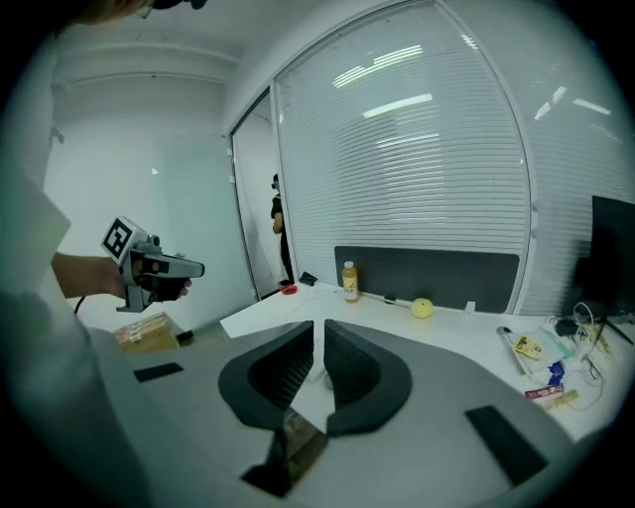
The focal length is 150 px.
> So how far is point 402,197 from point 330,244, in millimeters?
It comes to 428 mm.
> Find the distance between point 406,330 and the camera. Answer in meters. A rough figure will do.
About 0.45 m.
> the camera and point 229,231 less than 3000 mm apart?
yes
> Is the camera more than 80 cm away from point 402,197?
no
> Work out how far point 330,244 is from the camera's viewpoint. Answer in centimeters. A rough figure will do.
Somewhere near 82 cm.
